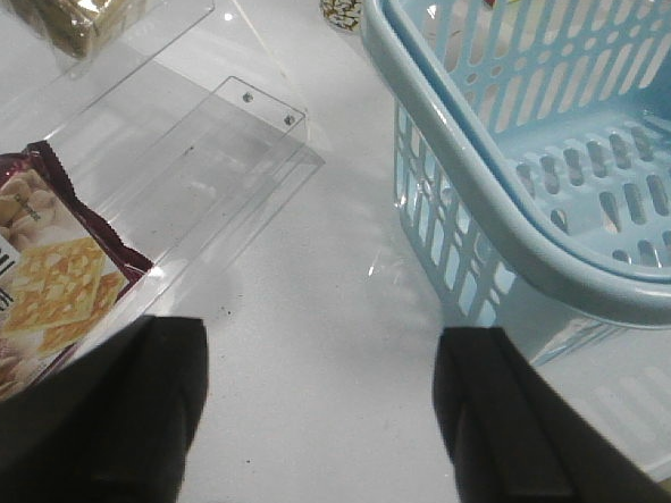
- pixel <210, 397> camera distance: 36 centimeters
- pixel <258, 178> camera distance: 45 centimeters
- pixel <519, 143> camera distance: 45 centimeters
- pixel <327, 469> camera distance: 34 centimeters
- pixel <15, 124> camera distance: 48 centimeters
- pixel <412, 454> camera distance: 34 centimeters
